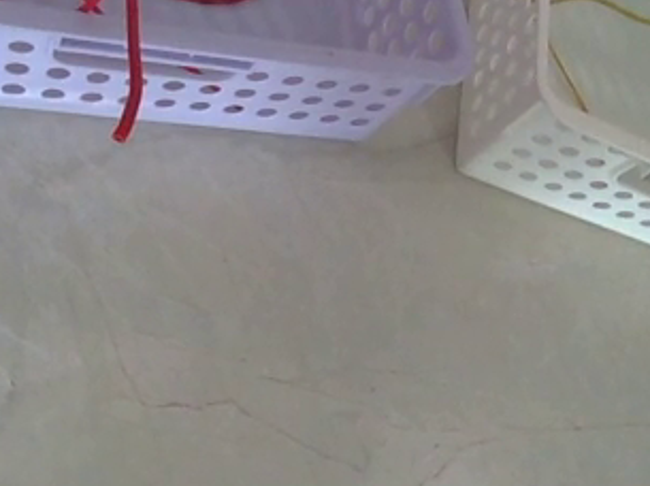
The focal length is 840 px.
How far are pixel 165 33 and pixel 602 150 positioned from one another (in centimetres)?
19.8

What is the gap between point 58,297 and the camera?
31.8 cm

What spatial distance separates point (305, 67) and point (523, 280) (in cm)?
16.8

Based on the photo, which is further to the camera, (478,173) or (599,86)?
(599,86)

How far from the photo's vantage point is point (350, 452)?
34.4 centimetres

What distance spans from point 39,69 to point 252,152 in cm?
10.5

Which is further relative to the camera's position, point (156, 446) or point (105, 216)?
point (105, 216)

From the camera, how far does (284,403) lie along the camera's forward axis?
0.34 metres

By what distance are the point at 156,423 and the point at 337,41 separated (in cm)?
20.7

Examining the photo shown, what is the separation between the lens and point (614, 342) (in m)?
0.42

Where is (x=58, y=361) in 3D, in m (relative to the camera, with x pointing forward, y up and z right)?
(0.310, -0.044, -0.099)

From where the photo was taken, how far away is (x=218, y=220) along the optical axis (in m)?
0.36

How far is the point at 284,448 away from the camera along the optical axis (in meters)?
0.33

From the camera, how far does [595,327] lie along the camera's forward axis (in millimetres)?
420

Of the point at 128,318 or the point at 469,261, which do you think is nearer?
the point at 128,318

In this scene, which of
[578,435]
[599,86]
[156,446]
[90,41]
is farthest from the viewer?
[599,86]

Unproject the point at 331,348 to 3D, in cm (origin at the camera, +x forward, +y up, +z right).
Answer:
(35.7, -4.4, 0.3)

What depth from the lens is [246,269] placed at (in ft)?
1.16

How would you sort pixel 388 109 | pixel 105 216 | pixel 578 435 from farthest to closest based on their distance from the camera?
pixel 578 435 > pixel 388 109 > pixel 105 216

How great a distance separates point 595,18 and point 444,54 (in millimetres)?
206

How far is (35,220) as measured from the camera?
0.33 m

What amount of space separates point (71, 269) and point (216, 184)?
0.07 meters

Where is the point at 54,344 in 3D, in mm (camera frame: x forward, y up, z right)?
(311, -37, -101)
